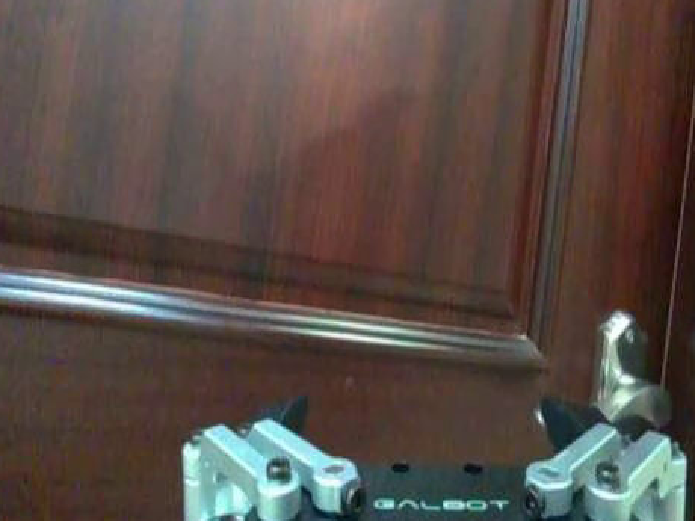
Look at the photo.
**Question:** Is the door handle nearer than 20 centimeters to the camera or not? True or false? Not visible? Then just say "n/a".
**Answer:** false

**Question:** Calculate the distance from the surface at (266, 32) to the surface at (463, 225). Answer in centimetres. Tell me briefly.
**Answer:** That's roughly 17.5 centimeters.

